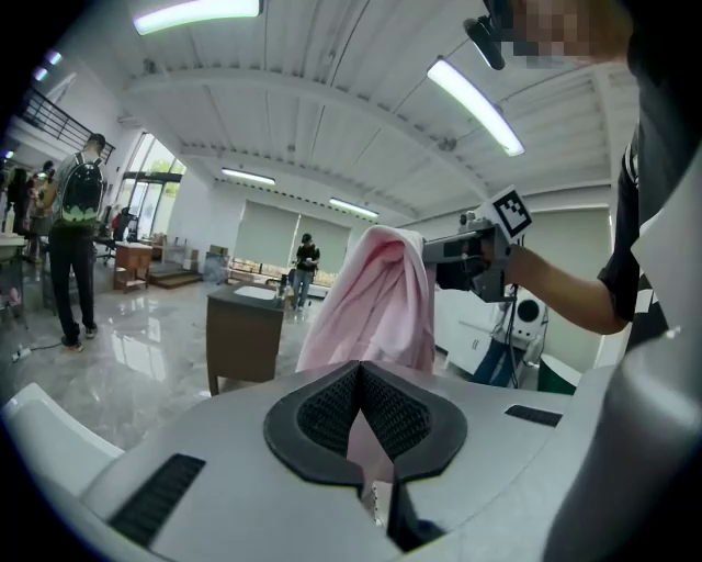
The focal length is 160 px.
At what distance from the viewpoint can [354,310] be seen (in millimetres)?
188

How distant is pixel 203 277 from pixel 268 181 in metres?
3.03

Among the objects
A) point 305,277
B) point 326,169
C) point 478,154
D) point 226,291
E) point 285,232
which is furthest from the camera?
point 285,232

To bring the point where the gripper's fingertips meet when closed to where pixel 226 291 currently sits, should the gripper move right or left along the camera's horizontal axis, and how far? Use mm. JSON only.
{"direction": "left", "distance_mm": 918}

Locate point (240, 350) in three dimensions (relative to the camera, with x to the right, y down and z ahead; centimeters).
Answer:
(-73.8, 45.4, 88.1)

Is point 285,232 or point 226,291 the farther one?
point 285,232

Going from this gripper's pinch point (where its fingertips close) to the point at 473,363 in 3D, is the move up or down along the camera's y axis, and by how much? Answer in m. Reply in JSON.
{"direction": "down", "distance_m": 1.031}

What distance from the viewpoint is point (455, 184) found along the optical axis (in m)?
2.39

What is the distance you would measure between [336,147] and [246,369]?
9.857 ft

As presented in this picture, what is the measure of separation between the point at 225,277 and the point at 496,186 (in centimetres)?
622.7

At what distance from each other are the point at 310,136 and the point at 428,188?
2.23 m

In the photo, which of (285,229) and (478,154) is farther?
(285,229)

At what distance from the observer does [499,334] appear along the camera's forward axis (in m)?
1.27

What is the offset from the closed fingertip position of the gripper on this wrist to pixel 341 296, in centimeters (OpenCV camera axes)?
(-2.5, -3.4, 7.6)

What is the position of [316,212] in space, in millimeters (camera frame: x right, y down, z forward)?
(-1099, -1821, 4254)

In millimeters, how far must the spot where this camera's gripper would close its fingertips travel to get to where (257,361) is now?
1156

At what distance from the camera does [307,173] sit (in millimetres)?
2932

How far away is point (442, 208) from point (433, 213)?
25.0 centimetres

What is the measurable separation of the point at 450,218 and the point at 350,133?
256.7cm

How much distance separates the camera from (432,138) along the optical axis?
63.11 inches

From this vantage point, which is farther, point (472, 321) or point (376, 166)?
point (376, 166)

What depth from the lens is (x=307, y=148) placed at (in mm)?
2288

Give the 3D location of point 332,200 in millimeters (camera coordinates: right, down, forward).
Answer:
(-532, -1752, 3447)

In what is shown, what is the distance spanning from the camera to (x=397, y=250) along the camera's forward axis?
188 mm

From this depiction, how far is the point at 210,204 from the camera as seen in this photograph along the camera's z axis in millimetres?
3291

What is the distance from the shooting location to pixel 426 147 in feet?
5.18

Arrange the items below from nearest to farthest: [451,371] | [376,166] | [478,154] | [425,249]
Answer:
1. [425,249]
2. [478,154]
3. [451,371]
4. [376,166]
